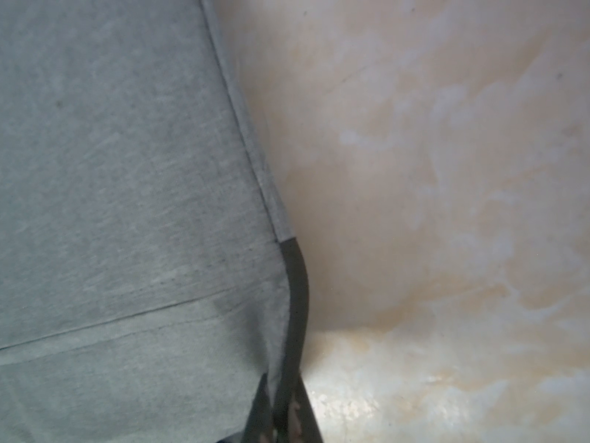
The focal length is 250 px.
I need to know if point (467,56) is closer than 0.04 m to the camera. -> no
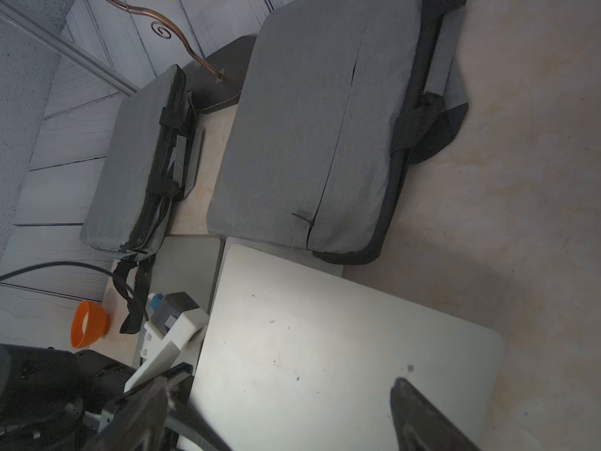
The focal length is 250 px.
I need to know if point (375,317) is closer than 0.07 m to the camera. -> no
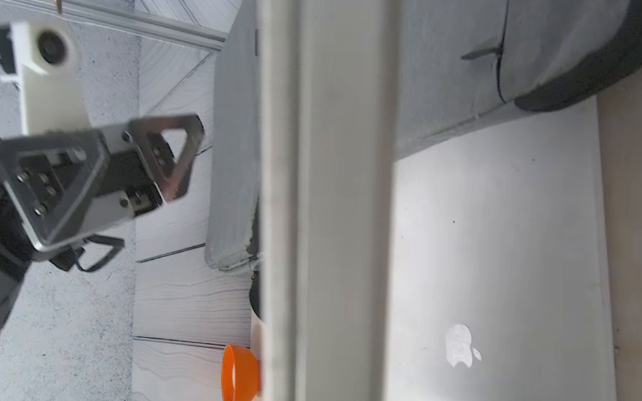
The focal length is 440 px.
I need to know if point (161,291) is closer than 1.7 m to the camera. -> yes
